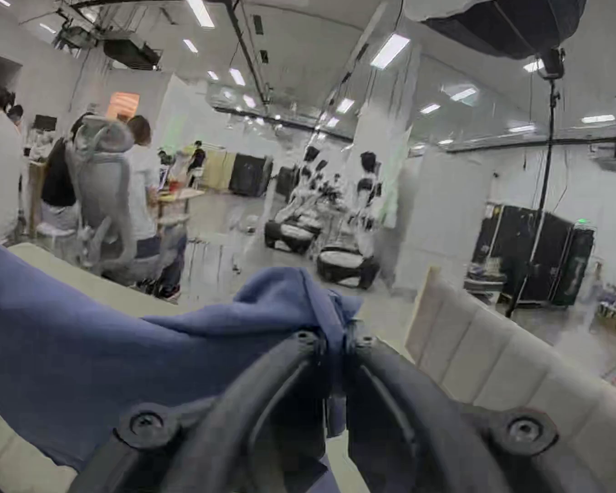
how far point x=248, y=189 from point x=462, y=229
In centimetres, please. approx. 565 cm
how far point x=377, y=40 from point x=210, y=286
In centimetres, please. approx. 619 cm
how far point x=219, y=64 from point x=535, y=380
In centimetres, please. approx. 831 cm
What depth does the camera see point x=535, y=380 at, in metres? approx. 0.40 m
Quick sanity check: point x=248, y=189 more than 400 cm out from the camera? yes
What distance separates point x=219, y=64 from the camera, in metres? approx. 5.89 m
